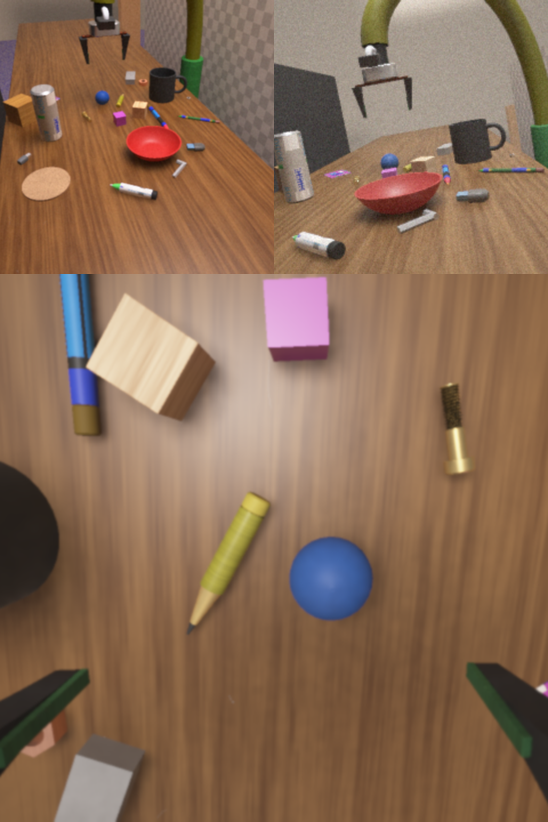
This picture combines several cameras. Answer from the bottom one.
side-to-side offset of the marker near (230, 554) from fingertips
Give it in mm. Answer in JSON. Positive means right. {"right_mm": -36}
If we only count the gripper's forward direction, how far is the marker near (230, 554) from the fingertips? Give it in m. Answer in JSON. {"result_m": 0.119}
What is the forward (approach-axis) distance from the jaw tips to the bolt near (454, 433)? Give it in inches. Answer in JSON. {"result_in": 4.8}
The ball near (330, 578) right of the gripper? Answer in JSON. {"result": true}
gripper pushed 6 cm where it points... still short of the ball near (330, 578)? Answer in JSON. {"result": true}
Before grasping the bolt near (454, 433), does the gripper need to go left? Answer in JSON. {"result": false}
